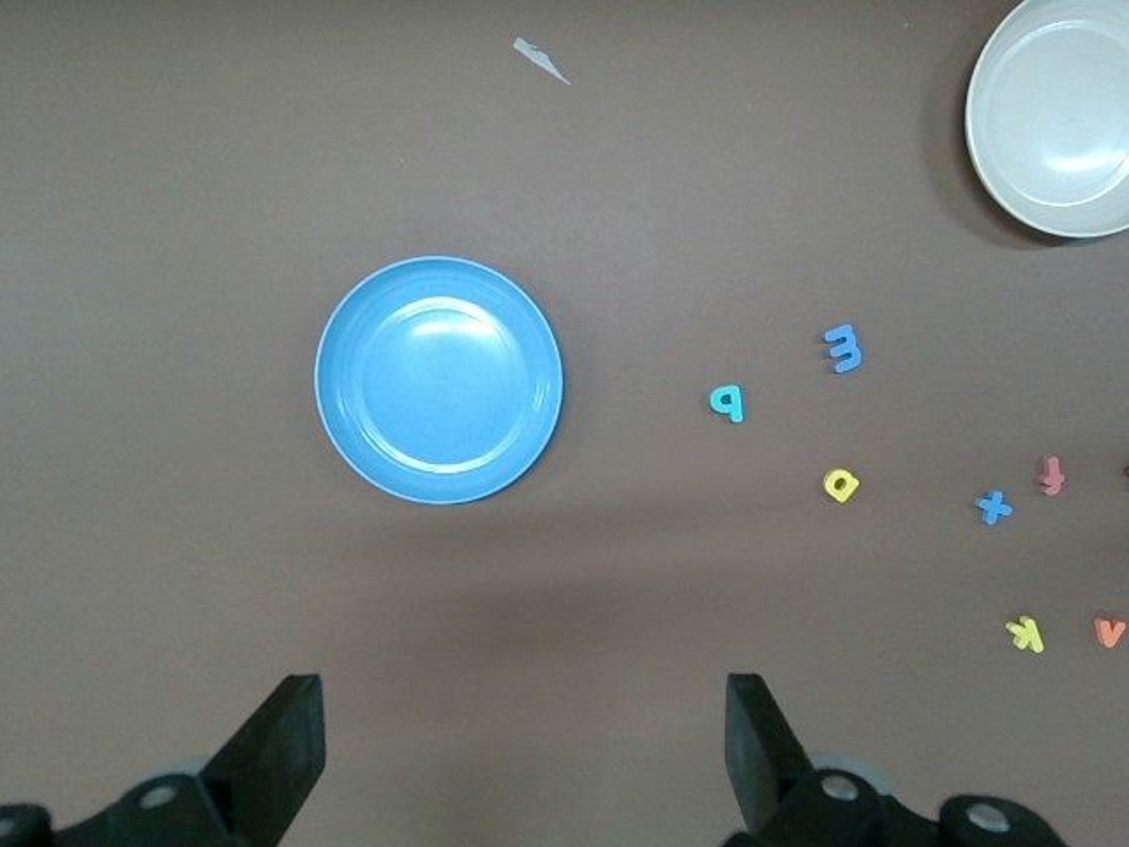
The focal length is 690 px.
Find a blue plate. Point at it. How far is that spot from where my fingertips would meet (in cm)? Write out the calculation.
Where the fingertips would meet: pixel (527, 689), depth ≈ 16.4 cm
Blue plate: pixel (436, 371), depth ≈ 55.9 cm
Forward = object depth − fingertip depth = 55.9 − 16.4 = 39.5 cm
Right of the fingertips ≈ -9.9 cm
Down from the fingertips ≈ -11.1 cm
Distance = √(forward² + right² + down²) = √(39.5² + (-9.9)² + (-11.1)²) = 42.2 cm
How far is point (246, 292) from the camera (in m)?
0.557
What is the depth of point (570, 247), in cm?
56.0
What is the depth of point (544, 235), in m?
0.558
